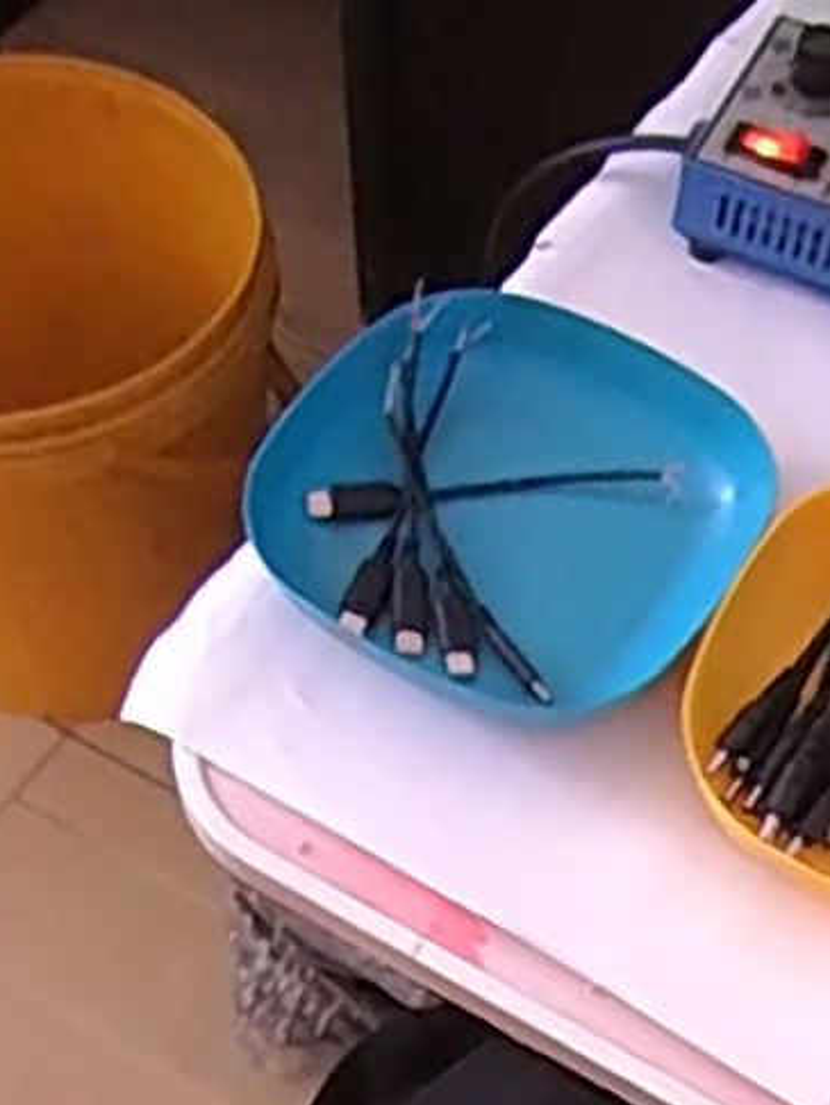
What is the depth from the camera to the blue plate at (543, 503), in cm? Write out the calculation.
Opposite edges: (311, 377), (706, 620)
Physical span across the view ≈ 14.2 cm
Span in the image = sqrt((706 - 311)^2 + (620 - 377)^2) = 464 px
Focal length ≈ 1730 px
Depth = focal length * physical span / span in the image = 1730 * 14.2 / 464 = 52.9 cm
